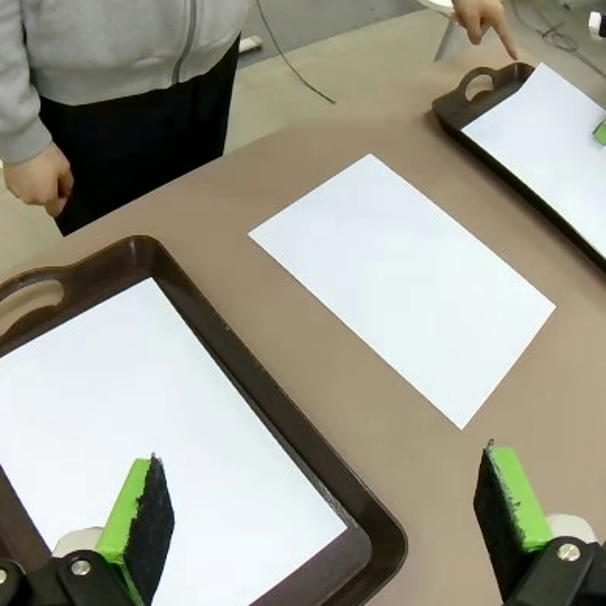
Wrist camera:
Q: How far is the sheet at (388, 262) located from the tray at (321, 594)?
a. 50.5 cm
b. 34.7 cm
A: b.
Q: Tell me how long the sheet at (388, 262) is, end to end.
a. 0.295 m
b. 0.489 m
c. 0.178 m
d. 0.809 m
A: a.
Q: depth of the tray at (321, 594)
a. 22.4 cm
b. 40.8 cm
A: b.
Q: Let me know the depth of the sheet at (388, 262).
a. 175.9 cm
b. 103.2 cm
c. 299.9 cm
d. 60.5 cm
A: d.
